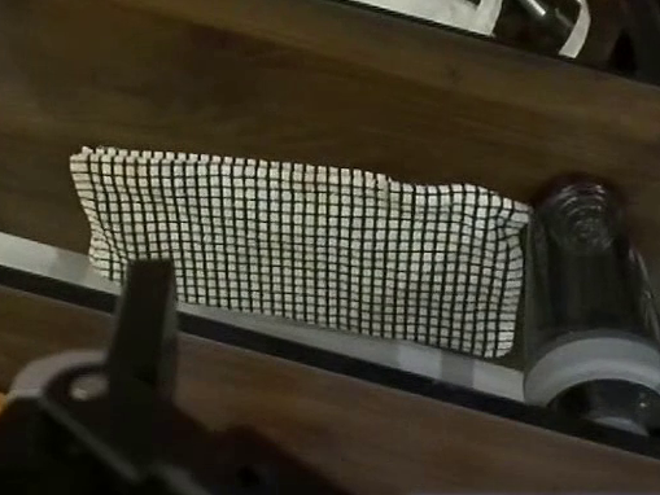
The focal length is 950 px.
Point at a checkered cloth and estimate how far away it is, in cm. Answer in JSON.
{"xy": [307, 242], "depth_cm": 82.2}
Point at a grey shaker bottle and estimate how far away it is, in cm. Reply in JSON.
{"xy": [580, 307], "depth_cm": 66.0}
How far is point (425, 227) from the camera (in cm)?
79.8
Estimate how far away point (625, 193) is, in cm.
76.1
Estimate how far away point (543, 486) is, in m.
0.41
